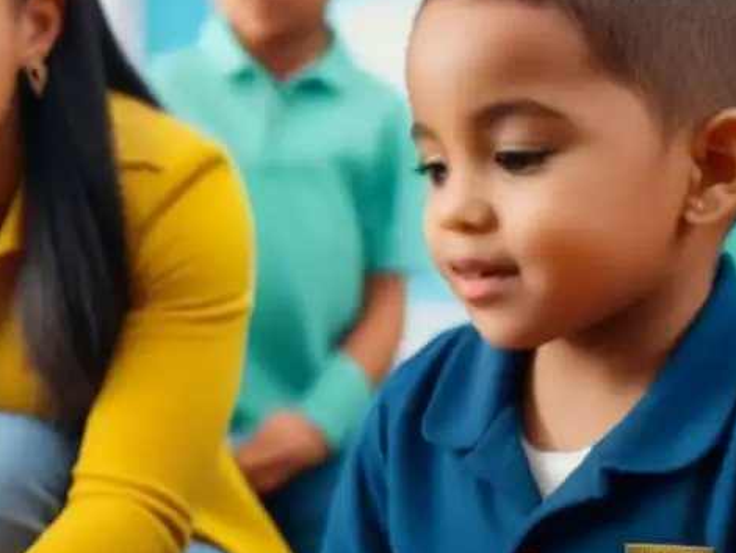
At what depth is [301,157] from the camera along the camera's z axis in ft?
7.14

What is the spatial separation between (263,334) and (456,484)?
117 centimetres

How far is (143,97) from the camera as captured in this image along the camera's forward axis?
4.89ft

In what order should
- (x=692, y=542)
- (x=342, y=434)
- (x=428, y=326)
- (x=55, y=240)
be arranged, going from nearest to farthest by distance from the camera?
(x=692, y=542)
(x=55, y=240)
(x=342, y=434)
(x=428, y=326)

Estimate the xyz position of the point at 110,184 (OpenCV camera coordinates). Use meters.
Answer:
(-0.17, -0.06, 1.37)

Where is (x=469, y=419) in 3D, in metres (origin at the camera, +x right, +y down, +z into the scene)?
(0.05, 0.07, 1.01)

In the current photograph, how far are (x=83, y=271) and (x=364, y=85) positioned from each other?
945 mm

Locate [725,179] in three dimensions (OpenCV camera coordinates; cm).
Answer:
(17, -5, 98)

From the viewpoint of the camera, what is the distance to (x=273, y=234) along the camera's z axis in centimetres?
216

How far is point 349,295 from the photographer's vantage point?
218 centimetres

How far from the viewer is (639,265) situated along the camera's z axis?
3.13 feet

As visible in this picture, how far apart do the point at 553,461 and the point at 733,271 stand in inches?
5.1

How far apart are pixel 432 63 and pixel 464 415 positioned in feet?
0.59

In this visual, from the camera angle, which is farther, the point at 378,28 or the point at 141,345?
the point at 378,28

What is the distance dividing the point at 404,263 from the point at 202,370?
0.94 meters

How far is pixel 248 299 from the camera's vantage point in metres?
1.43

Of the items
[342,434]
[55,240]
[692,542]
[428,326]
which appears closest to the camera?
[692,542]

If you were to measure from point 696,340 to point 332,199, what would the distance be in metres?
1.23

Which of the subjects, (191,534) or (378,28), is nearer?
(191,534)

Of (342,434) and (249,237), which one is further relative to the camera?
(342,434)

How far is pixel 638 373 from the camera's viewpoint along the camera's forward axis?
98 centimetres

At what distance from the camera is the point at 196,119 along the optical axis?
7.42ft

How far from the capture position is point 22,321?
4.40 feet
